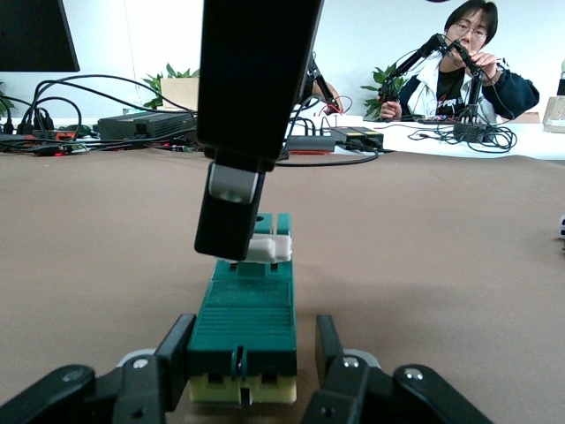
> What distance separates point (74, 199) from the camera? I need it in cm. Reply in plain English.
Looks like 39.1 centimeters.
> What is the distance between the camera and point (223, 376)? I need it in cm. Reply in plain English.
Maybe 13.4 centimeters.
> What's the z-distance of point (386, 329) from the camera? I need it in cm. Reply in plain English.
Roughly 18.8 centimeters.
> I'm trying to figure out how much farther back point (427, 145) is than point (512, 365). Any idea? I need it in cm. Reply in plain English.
About 62.5 centimeters further away.
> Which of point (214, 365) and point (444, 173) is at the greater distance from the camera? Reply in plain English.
Point (444, 173) is further away.
